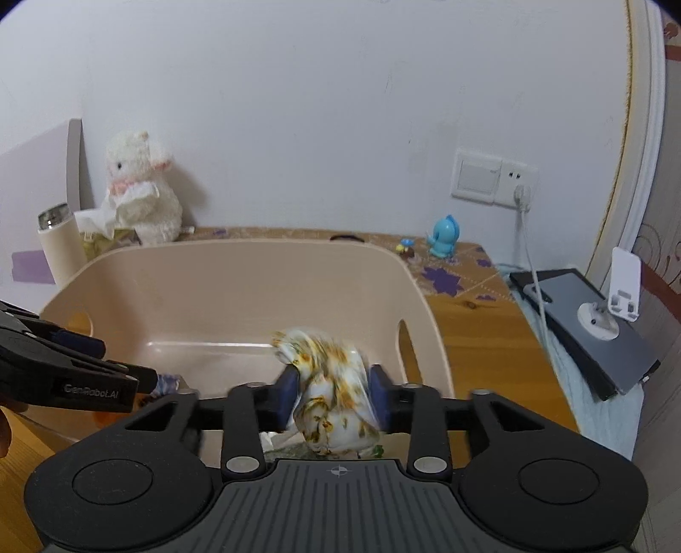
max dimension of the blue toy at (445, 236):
0.074 meters
